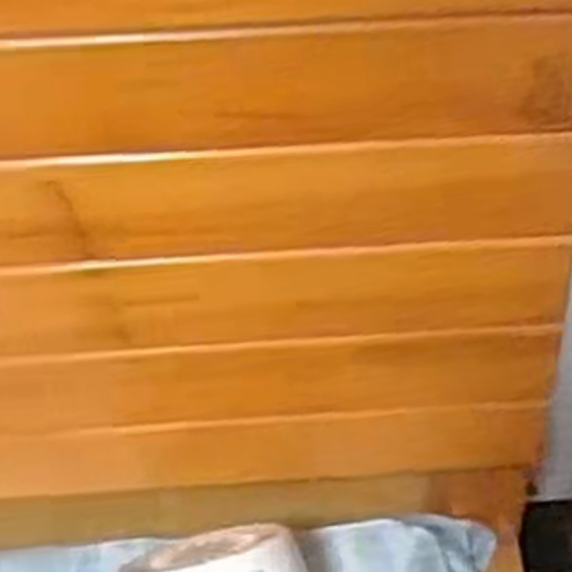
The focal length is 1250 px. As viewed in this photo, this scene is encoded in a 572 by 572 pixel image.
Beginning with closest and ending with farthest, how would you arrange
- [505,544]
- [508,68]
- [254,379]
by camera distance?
[508,68] → [254,379] → [505,544]

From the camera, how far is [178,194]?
57.9 cm

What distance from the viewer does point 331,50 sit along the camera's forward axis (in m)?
0.553

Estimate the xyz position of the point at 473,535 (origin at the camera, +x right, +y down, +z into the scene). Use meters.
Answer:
(0.114, 0.151, 0.761)

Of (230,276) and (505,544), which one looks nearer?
(230,276)

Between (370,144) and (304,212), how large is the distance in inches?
1.79

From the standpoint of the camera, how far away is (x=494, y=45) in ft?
1.753

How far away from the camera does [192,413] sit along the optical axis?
2.224 ft

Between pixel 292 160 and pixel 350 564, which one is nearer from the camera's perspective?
pixel 292 160

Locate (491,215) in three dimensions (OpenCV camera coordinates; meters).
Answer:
(0.097, -0.033, 0.588)

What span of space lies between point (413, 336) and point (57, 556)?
0.259m

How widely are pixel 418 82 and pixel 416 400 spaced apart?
0.198m

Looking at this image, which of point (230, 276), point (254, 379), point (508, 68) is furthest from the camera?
point (254, 379)

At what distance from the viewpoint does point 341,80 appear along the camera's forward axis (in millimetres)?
557

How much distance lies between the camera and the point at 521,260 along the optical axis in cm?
60.5

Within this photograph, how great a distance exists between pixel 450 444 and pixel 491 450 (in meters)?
0.023

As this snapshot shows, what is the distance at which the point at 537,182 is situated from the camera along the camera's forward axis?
0.573 m

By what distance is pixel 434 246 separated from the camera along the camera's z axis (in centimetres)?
60.1

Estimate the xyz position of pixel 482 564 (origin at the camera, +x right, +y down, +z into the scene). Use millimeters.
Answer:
(119, 168, 761)

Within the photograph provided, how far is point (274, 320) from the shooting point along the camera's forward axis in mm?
631

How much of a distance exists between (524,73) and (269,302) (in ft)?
0.560

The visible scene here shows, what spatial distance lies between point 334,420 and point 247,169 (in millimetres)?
174

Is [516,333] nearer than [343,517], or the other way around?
[516,333]
